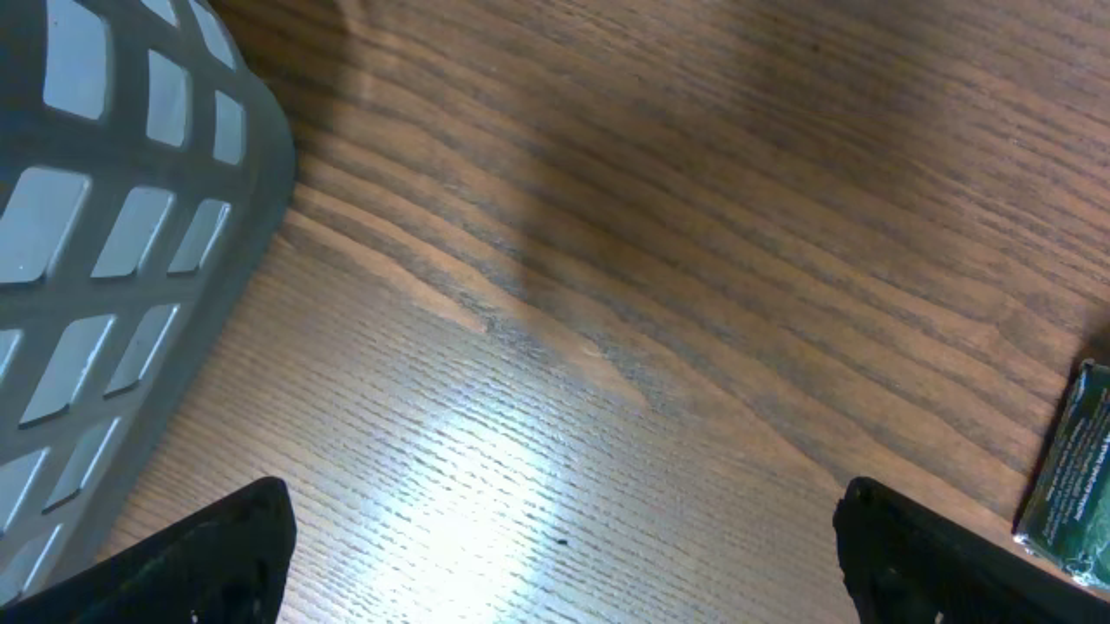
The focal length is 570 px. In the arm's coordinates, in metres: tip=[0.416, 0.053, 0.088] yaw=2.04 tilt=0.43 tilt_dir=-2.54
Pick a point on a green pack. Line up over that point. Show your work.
Green pack: at (1062, 534)
Going straight down, the gripper lands at: (575, 403)
Gap right in the image: about 0.150 m
Gap up in the image: about -0.036 m
Image right, in the arm's axes = (cos(yaw), sin(yaw)) = (cos(2.04), sin(2.04)) = (-0.452, 0.892)
Image up, in the arm's axes = (-sin(yaw), cos(yaw)) = (-0.892, -0.452)
Move = gap right * image right + gap up * image up = 0.150 * (-0.452, 0.892) + (-0.036) * (-0.892, -0.452) = (-0.036, 0.150) m
Target = tip + move = (0.416, 0.053) + (-0.036, 0.150) = (0.380, 0.203) m
Distance to move = sqrt((-0.036)^2 + 0.150^2) = 0.154 m
Lined up before the move (within 0.02 m)? 0.154 >= 0.02, so no
